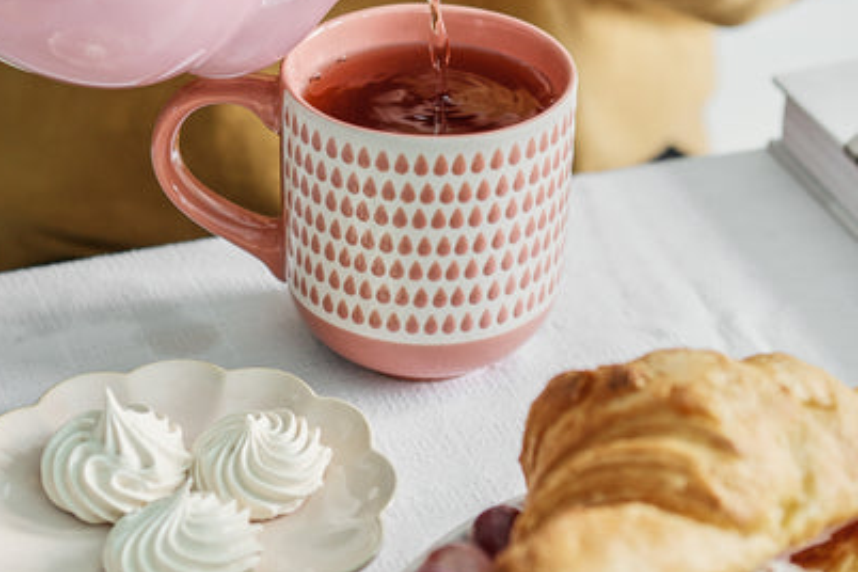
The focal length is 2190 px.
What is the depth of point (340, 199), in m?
0.702
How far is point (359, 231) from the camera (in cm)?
70.3
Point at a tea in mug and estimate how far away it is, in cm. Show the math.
Pixel: (430, 90)
Endpoints: (306, 88), (555, 92)
Size in the image = √((555 − 306)² + (92 − 88)²) = 249 px
Real size ≈ 8.4 cm
Depth = focal length × real size ÷ size in the image = 2190 × 8.4 ÷ 249 = 73.9 cm
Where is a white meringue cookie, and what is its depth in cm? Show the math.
Pixel: (180, 551)
Endpoints: (105, 570), (259, 528)
Size in the image = √((259 − 105)² + (570 − 528)²) = 160 px
Real size ≈ 4.6 cm
Depth = focal length × real size ÷ size in the image = 2190 × 4.6 ÷ 160 = 63.0 cm
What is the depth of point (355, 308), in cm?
71.5
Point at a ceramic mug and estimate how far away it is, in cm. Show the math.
Pixel: (400, 201)
Endpoints: (165, 112), (562, 261)
Size in the image = √((562 − 165)² + (261 − 112)²) = 424 px
Real size ≈ 13.8 cm
Depth = focal length × real size ÷ size in the image = 2190 × 13.8 ÷ 424 = 71.3 cm
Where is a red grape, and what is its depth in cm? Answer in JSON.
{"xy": [462, 564], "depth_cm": 57.4}
